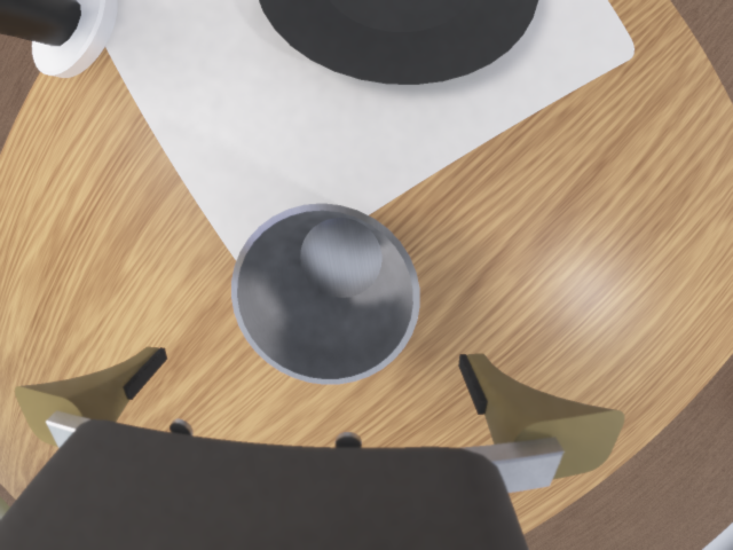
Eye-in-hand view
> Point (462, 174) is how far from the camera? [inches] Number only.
9.1
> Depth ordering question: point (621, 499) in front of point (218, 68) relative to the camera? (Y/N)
N.
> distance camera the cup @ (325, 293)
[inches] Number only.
9.9
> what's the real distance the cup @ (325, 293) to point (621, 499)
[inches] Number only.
91.7
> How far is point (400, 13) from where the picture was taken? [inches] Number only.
7.9
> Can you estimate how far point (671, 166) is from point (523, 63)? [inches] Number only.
5.8
